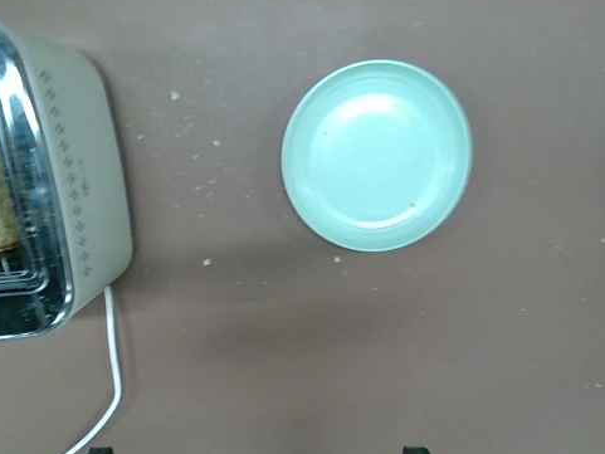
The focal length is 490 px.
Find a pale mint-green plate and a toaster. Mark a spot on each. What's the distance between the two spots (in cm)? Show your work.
Pale mint-green plate: at (377, 138), depth ≈ 52.5 cm
Toaster: at (39, 92), depth ≈ 36.3 cm
Difference across the image ≈ 28.3 cm
Depth difference = 52.5 - 36.3 = 16.2 cm
Distance = sqrt(difference across the image^2 + depth difference^2) = sqrt(28.3^2 + 16.2^2) = 32.6 cm
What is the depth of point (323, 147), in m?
0.527
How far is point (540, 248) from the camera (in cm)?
56.6
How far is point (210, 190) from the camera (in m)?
0.544
